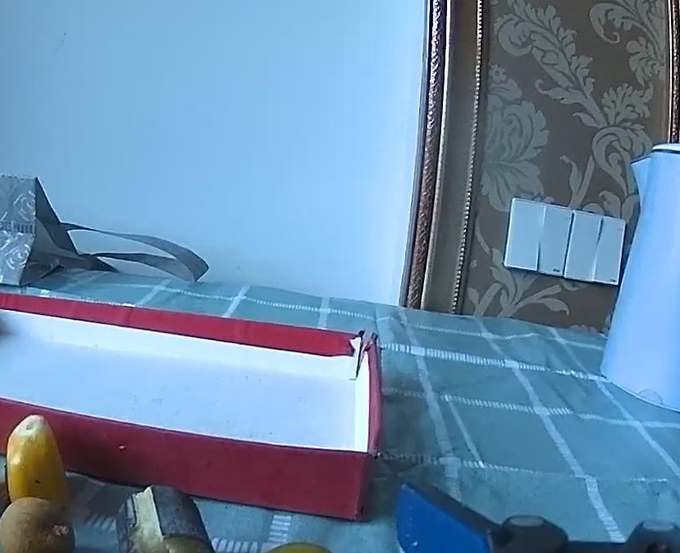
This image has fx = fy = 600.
1. What depth would a depth sensor at the camera report for pixel (111, 161) in cm? Leave out the unit.
85.1
2. What is the distance between the camera and pixel (654, 433) in cm? Leave out the unit.
43.0
3. What's the as-the-crow-flies distance from pixel (660, 511) to pixel (258, 199) in cm? Leave out the unit.
67.9
4. How far is pixel (660, 511) from where the picture was taken in cm? Leave out the unit.
30.9
5. How far into the scene is pixel (472, 112), counting from the camera in cm? Leave out the unit.
75.9
6. Say the depth of pixel (55, 268). Measure in cm. Leave out the unit.
65.9
7. What is the direct line distance between pixel (5, 167) and pixel (111, 161) in cm? Leave out the unit.
18.2
